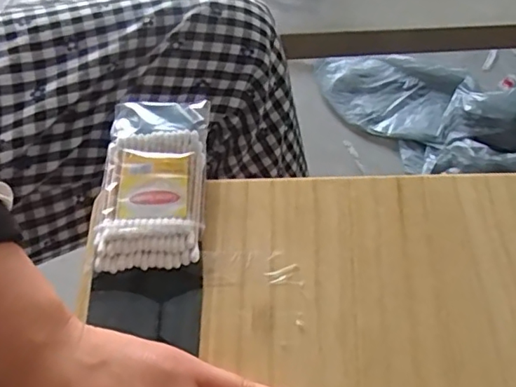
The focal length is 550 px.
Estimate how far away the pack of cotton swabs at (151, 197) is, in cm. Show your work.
Opposite edges: (155, 102), (146, 269)
Actual size ≈ 10.4 cm
Size in pixels = √((155 - 146)² + (269 - 102)²) = 167 px
Distance from the camera = focal length × actual size / size in pixels = 550 × 10.4 / 167 = 34.3 cm
